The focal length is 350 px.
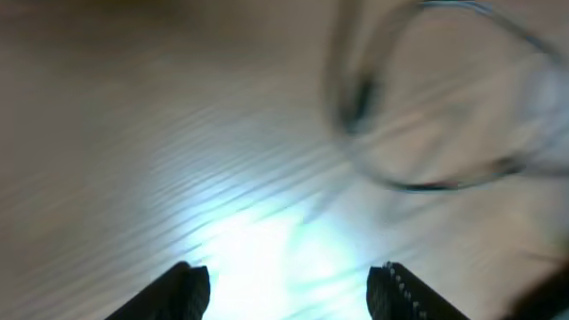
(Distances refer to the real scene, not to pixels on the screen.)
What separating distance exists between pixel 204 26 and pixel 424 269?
251mm

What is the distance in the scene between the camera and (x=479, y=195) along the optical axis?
11.33 inches

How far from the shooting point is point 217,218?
23.3cm

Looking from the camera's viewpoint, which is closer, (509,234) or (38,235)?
(38,235)

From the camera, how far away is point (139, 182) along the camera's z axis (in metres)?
0.22

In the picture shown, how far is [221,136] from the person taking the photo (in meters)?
0.22

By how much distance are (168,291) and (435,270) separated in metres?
0.27

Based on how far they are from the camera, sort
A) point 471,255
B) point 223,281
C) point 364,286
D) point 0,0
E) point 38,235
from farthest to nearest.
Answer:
1. point 471,255
2. point 364,286
3. point 223,281
4. point 38,235
5. point 0,0

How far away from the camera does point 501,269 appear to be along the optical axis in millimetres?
310

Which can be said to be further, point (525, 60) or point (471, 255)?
point (471, 255)

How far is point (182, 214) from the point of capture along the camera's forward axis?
226mm

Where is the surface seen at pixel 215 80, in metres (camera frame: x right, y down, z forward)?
(-0.043, -0.049, 0.216)

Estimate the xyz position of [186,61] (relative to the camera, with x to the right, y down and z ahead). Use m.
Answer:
(-0.059, -0.060, 0.210)

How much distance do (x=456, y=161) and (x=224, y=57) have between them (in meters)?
0.20

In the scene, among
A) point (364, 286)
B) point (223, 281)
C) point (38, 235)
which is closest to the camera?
point (38, 235)

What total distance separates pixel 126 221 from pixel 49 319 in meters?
0.08

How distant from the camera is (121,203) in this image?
215mm

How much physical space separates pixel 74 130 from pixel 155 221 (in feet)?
0.23

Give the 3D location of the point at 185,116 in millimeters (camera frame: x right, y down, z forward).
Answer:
(-61, -27, 216)

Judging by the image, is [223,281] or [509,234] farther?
[509,234]

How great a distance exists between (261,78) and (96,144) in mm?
107

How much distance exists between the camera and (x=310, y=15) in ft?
0.73

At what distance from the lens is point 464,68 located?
26.1 centimetres
